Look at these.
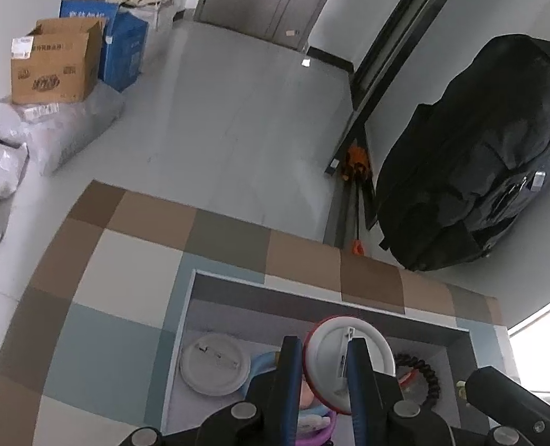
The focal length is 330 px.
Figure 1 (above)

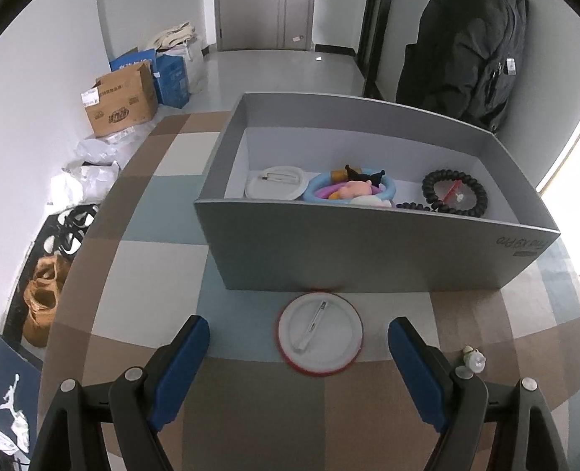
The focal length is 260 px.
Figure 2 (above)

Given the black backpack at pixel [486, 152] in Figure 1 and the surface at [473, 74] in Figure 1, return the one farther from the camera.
The surface at [473, 74] in Figure 1 is further away.
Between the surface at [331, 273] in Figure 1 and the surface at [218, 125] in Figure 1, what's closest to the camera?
The surface at [331, 273] in Figure 1 is in front.
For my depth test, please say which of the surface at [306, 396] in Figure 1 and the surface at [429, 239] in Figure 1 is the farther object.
Farther: the surface at [429, 239] in Figure 1
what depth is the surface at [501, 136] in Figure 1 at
Its depth is about 336 mm.
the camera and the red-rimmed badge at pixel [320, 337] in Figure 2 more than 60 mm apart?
yes
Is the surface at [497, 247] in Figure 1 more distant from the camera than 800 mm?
no
